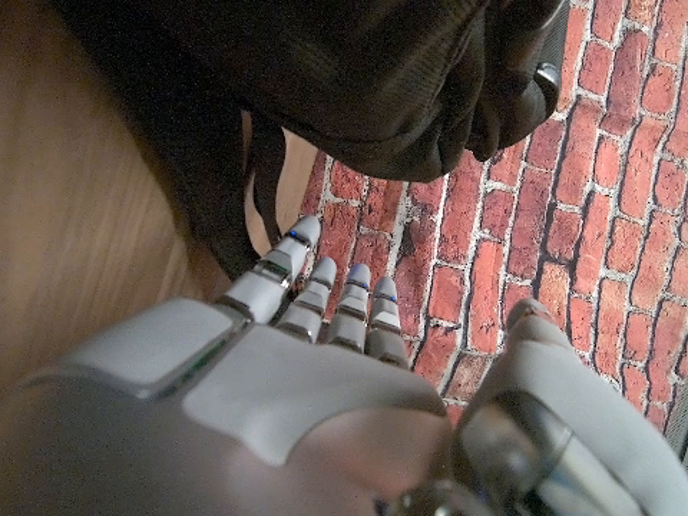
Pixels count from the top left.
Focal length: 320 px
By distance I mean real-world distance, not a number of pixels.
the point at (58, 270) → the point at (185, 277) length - 10 cm
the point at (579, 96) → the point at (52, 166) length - 72 cm
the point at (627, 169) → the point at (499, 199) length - 26 cm
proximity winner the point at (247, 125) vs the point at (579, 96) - The point at (247, 125)
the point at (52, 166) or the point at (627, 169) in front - The point at (52, 166)
